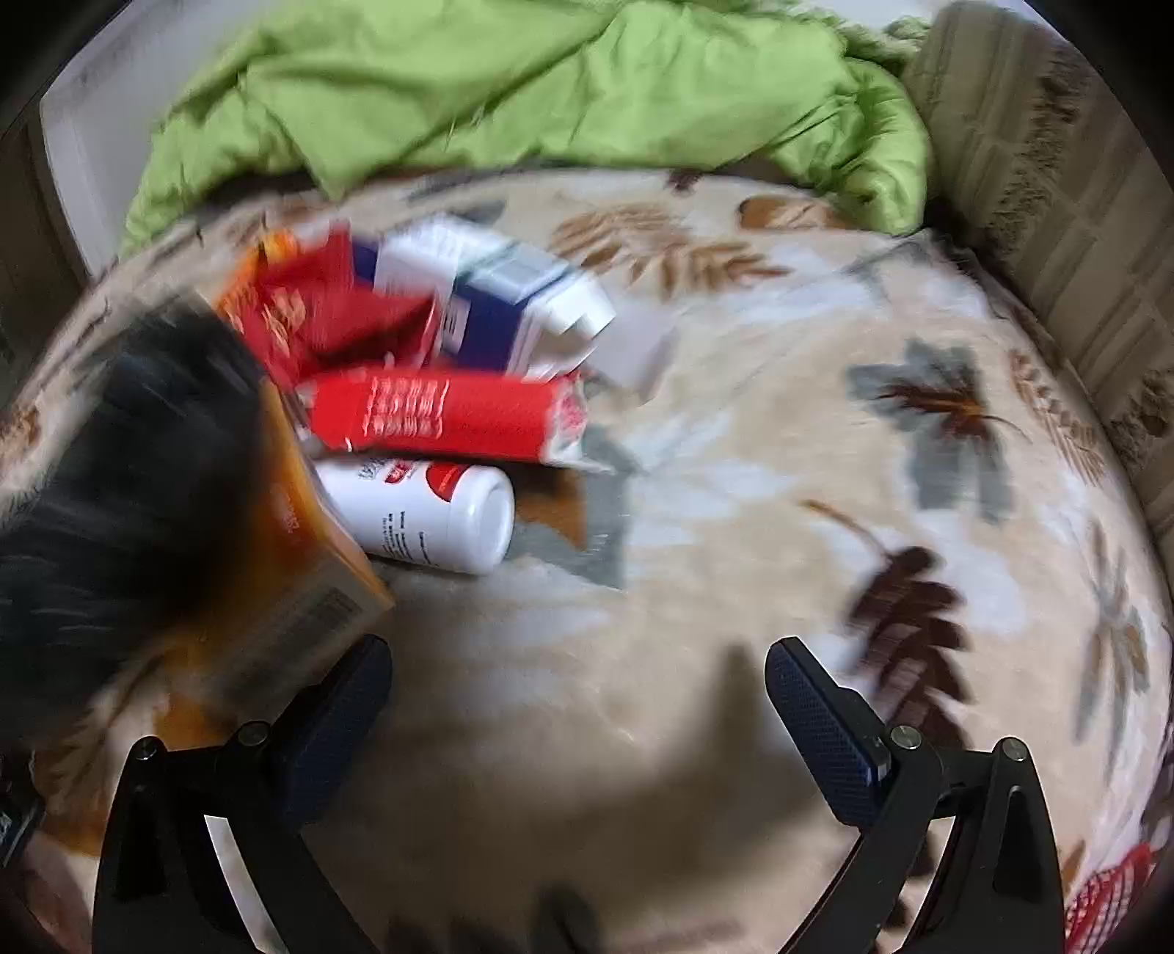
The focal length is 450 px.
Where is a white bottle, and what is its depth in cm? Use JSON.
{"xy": [434, 517], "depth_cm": 11.3}
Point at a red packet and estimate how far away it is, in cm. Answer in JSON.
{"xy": [447, 414], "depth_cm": 10.9}
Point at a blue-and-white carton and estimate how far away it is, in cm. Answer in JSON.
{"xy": [507, 309], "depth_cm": 13.6}
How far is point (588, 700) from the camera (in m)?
0.112
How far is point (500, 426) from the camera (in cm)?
10.9
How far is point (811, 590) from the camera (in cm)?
12.8
